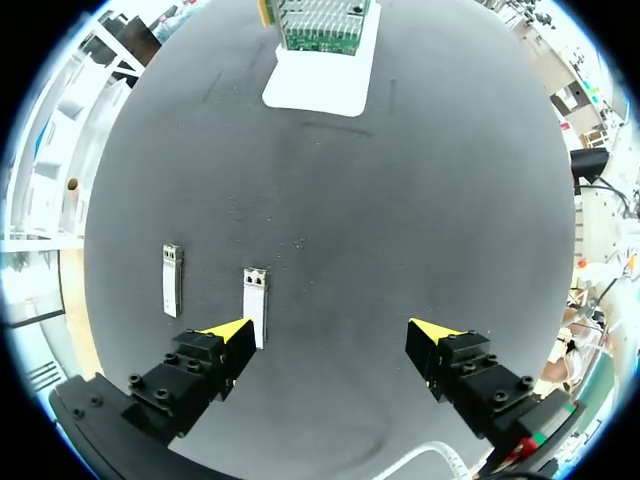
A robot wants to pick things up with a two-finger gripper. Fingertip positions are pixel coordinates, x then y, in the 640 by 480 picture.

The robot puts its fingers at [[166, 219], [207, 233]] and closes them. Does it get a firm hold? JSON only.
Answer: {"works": false, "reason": "misses"}

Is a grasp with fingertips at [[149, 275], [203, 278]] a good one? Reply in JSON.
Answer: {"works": true}

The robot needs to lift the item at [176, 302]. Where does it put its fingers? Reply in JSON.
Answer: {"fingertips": [[158, 276], [189, 287]]}

